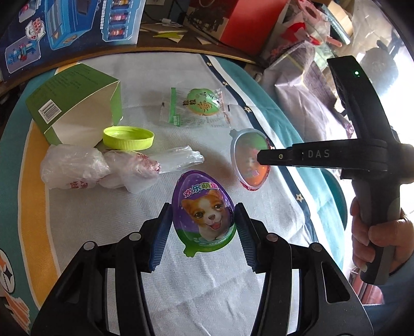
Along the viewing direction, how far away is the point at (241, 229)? Roughly 98 millimeters from the viewpoint.
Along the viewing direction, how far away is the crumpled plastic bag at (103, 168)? Roughly 109 millimeters from the viewpoint.
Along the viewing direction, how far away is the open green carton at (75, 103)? Roughly 99 millimeters from the viewpoint.
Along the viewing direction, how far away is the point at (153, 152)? Roughly 174 millimeters from the viewpoint.
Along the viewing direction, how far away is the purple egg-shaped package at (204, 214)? Roughly 106 millimeters from the viewpoint.
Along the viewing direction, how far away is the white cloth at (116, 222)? Roughly 126 millimeters from the viewpoint.
